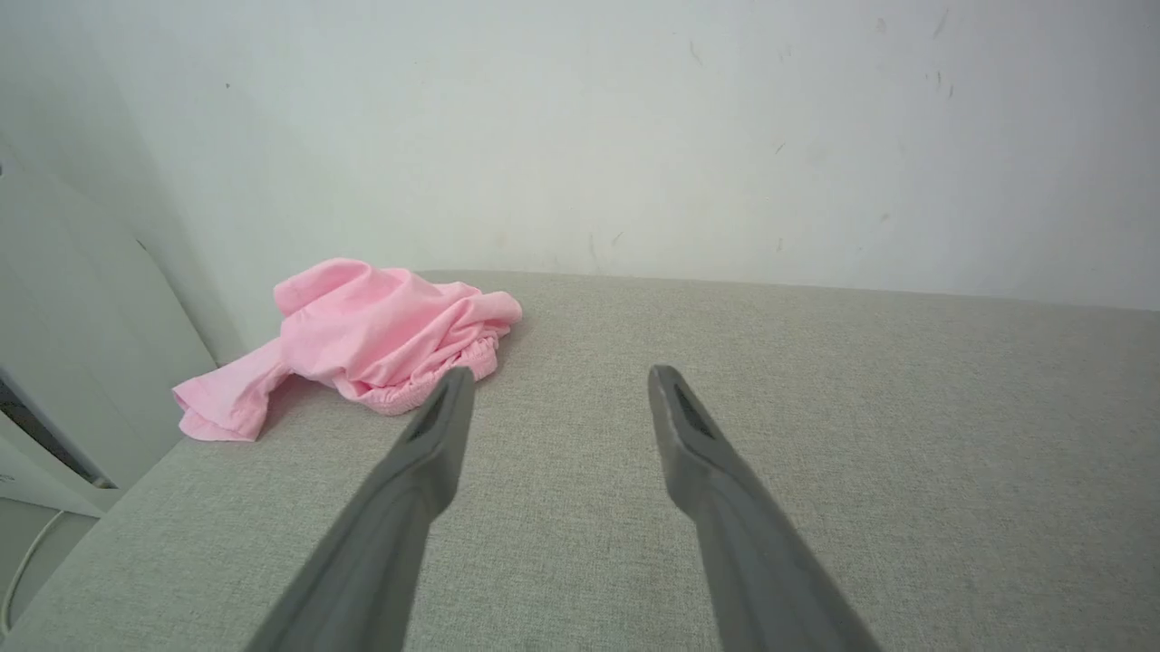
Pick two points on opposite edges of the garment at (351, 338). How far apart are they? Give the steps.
Physical size ≈ 23.6 cm
Edge pixels: (235, 360), (520, 308)
Apparent size = √((520 - 235)² + (360 - 308)²) = 290 px
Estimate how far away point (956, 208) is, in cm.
56.3
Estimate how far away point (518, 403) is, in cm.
32.2
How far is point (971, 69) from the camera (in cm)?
48.2
